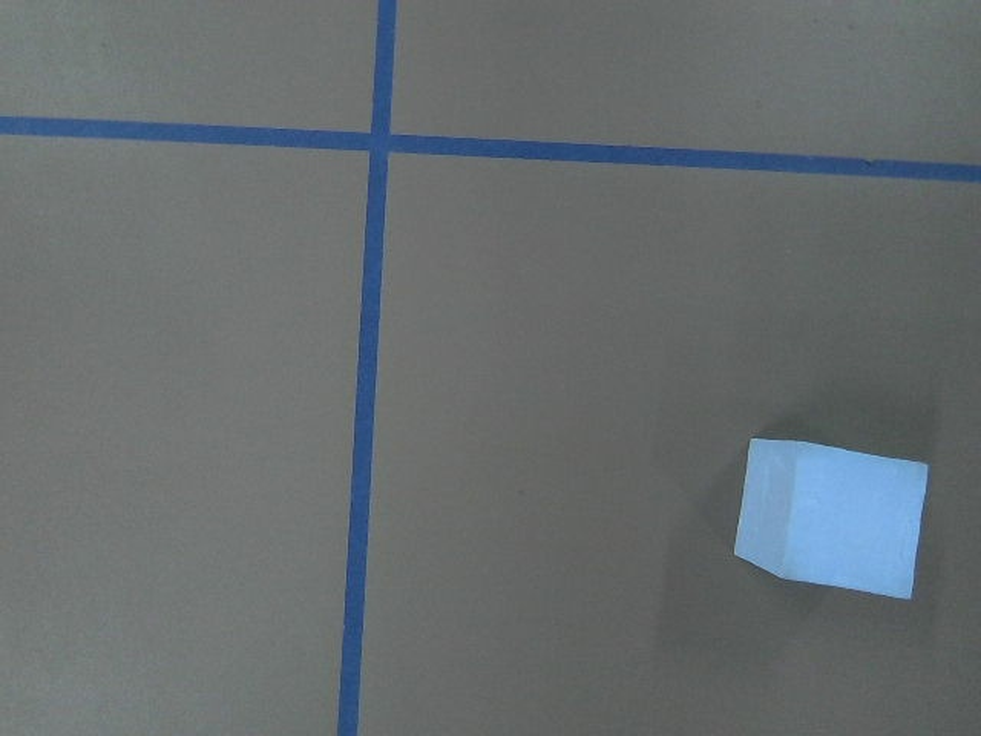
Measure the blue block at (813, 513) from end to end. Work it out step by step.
True span ≈ 7.9 cm
Endpoints: (742, 501), (919, 531)
Span in pixels = √((919 - 742)² + (531 - 501)²) = 180 px
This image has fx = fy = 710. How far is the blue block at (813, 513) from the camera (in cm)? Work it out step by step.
Depth = focal length · true span / span in pixels = 710 · 7.9 / 180 = 31.2 cm
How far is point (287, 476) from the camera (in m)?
0.363
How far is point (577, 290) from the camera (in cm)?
37.0
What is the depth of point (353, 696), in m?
0.359
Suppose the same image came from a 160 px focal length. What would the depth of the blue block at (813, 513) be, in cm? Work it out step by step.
Depth = focal length · true span / span in pixels = 160 · 7.9 / 180 = 7.0 cm
